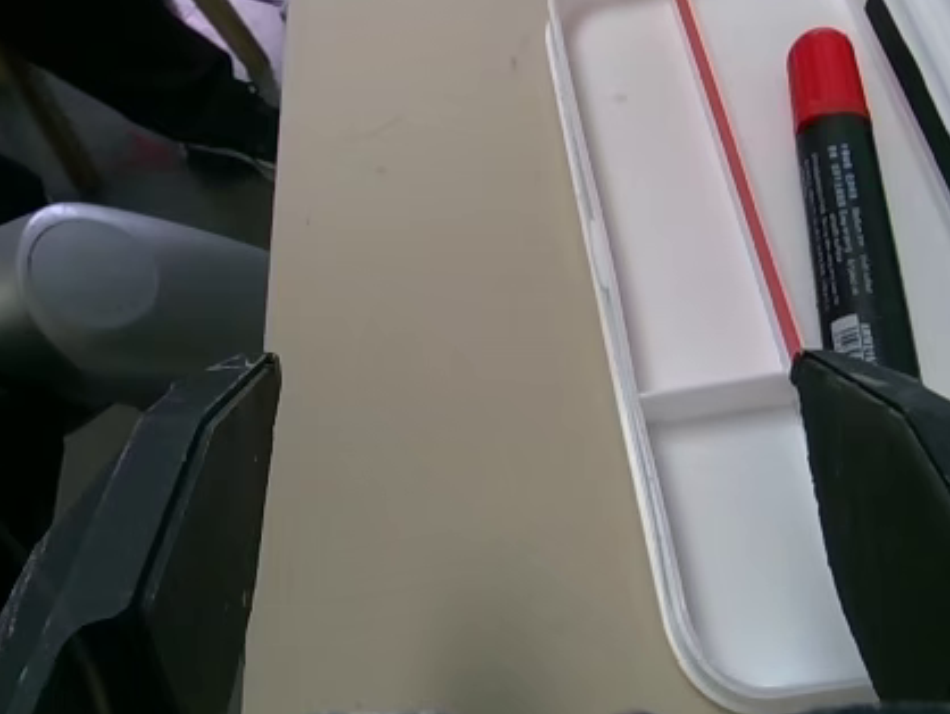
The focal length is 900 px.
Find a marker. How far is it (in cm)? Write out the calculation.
Pixel: (853, 248)
Edges: (808, 213), (884, 199)
Span in the image = sqrt((884 - 808)^2 + (213 - 199)^2) = 77 px
Actual span: about 1.7 cm
Depth = focal length * actual span / span in the image = 900 * 1.7 / 77 = 19.9 cm
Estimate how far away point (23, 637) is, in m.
0.070
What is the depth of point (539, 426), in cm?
20.4
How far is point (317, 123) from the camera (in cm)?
25.8
